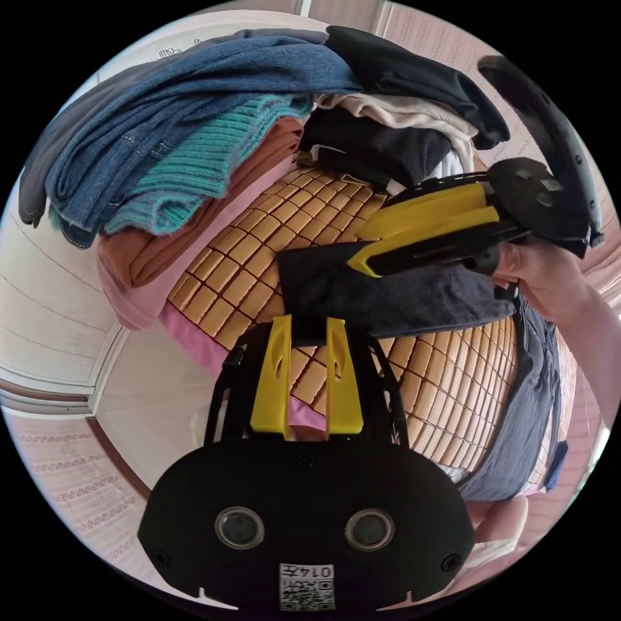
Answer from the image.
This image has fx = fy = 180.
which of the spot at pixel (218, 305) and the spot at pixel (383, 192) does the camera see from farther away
Of the spot at pixel (218, 305) and the spot at pixel (383, 192), the one with the larger depth is the spot at pixel (383, 192).
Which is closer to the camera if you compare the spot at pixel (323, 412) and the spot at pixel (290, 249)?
Between the spot at pixel (323, 412) and the spot at pixel (290, 249), the one more in the foreground is the spot at pixel (323, 412).
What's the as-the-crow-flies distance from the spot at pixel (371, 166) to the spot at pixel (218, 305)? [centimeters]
A straight line from the spot at pixel (371, 166) to the spot at pixel (218, 305) would be 31 centimetres long.
